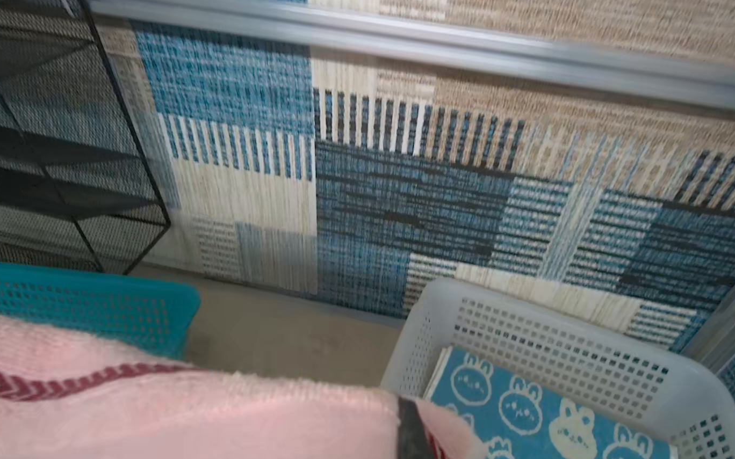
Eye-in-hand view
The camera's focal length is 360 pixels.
depth of the surface at (721, 423):
35.6 cm
the surface at (494, 364) z-depth:
45.9 cm
more remote of the surface at (586, 443) and the surface at (476, 269):
the surface at (476, 269)
z offset the surface at (697, 190) from the surface at (684, 38):
7.3 cm
sensor-to-surface at (410, 175) distance:
46.1 cm
